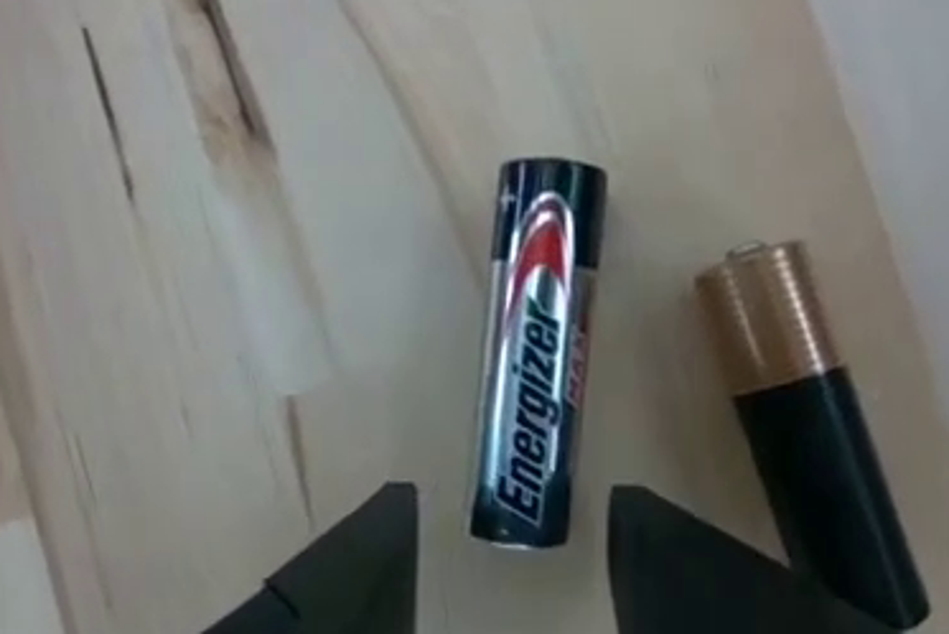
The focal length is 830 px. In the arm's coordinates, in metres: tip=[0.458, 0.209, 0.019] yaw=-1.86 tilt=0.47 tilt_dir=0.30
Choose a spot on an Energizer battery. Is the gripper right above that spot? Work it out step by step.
Energizer battery: pixel (550, 189)
Spot straight below the gripper: (513, 516)
Error right in the image ≈ 0.006 m
Error up in the image ≈ 0.042 m
Image right, in the arm's axes = (cos(yaw), sin(yaw)) = (cos(-1.86), sin(-1.86)) = (-0.285, -0.958)
Image up, in the arm's axes = (-sin(yaw), cos(yaw)) = (0.958, -0.285)
Move = error right × image right + error up × image up = 0.006 × (-0.285, -0.958) + 0.042 × (0.958, -0.285) = (0.039, -0.018) m
Goal = tip + move = (0.458, 0.209) + (0.039, -0.018) = (0.497, 0.191) m
Length of the move = √(0.039² + (-0.018)²) = 0.043 m
Lined up (within 0.02 m)? 0.043 ≥ 0.02, so no
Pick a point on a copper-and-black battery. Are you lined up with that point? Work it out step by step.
Copper-and-black battery: pixel (789, 380)
Spot straight below the gripper: (513, 516)
Error right in the image ≈ 0.034 m
Error up in the image ≈ 0.018 m
Image right, in the arm's axes = (cos(yaw), sin(yaw)) = (cos(-1.86), sin(-1.86)) = (-0.285, -0.958)
Image up, in the arm's axes = (-sin(yaw), cos(yaw)) = (0.958, -0.285)
Move = error right × image right + error up × image up = 0.034 × (-0.285, -0.958) + 0.018 × (0.958, -0.285) = (0.008, -0.038) m
Goal = tip + move = (0.458, 0.209) + (0.008, -0.038) = (0.466, 0.171) m
Length of the move = √(0.008² + (-0.038)²) = 0.039 m
Lined up (within 0.02 m)? 0.039 ≥ 0.02, so no
